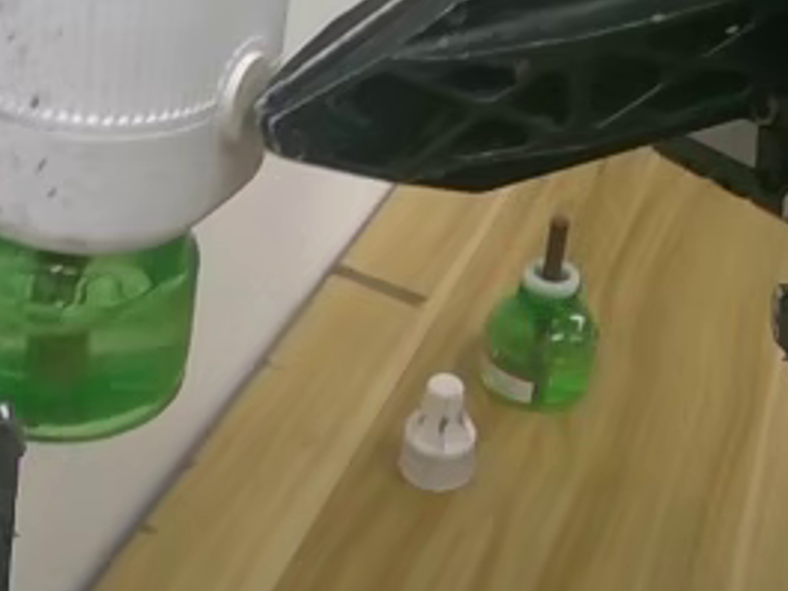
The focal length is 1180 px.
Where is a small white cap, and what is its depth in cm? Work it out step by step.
Pixel: (440, 434)
Opposite edges: (437, 374), (437, 491)
Size in pixels = 491 - 374 = 117 px
Physical size ~ 4.0 cm
Depth = focal length * physical size / size in pixels = 1180 * 4.0 / 117 = 40.3 cm
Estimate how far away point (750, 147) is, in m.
0.169
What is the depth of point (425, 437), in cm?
40.7
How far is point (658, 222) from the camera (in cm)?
57.6
